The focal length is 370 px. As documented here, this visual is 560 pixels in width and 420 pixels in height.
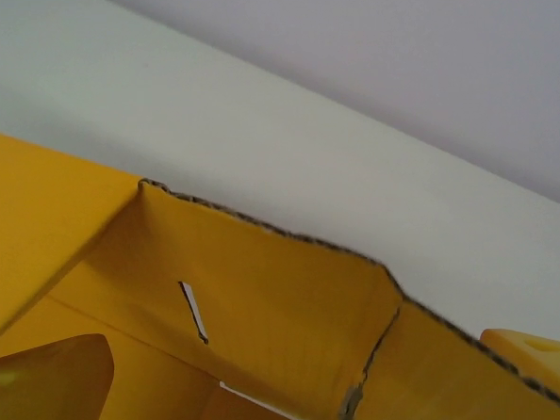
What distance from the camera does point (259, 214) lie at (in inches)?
12.55

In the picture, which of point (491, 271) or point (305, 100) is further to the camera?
point (305, 100)

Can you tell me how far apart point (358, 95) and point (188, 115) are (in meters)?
0.199

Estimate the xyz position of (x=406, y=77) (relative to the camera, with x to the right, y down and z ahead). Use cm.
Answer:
(13.8, -14.4, 39.4)

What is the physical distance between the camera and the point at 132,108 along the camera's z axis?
36.8 cm

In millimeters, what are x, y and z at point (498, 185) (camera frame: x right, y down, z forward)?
(254, -28, 419)

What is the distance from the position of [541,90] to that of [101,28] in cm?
48.9

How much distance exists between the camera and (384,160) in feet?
1.319

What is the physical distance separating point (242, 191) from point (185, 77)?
0.176m

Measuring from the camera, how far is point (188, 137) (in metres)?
0.360

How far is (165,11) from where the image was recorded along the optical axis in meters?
0.464

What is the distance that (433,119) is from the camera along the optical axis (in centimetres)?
41.6

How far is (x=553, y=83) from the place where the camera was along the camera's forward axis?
0.337 meters

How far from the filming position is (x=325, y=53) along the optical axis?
41.3 cm

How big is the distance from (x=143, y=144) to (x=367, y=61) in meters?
0.250

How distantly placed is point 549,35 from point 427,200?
17.6cm

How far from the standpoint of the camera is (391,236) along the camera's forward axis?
0.334m

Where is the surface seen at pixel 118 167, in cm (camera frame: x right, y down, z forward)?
(-13.9, -3.7, 31.9)

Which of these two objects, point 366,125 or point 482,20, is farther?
point 366,125

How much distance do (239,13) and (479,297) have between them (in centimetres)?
38.9
